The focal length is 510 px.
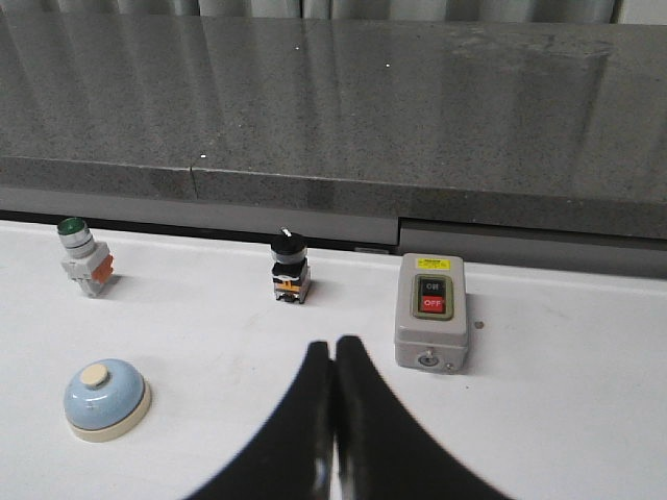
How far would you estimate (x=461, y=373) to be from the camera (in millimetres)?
440

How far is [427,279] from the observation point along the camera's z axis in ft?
1.505

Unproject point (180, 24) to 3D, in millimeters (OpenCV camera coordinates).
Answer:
(-295, -421, 1020)

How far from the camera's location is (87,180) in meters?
0.577

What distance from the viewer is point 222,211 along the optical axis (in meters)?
0.589

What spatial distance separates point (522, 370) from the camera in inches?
17.38

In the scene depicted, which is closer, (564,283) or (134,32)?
(564,283)

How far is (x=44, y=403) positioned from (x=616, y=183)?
21.69 inches

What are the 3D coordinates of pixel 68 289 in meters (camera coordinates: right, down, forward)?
(-0.274, 0.054, 0.541)

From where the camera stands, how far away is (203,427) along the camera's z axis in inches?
15.99

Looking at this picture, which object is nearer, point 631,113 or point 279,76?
point 631,113

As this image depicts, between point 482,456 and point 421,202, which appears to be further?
point 421,202

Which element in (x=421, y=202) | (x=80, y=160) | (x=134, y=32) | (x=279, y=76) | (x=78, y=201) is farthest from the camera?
(x=134, y=32)

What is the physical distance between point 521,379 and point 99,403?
1.104 feet

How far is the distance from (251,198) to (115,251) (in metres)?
0.176

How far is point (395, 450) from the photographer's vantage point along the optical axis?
0.071 meters

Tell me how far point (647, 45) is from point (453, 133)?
19.47 inches

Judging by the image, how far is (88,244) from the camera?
1.648 ft

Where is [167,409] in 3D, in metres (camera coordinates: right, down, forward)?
(-0.132, 0.140, 0.420)

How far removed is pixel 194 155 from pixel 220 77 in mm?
255

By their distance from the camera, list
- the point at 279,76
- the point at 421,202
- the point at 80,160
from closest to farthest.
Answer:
the point at 421,202
the point at 80,160
the point at 279,76

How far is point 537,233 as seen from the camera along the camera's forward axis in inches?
20.84

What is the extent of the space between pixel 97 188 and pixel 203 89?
23.4 cm
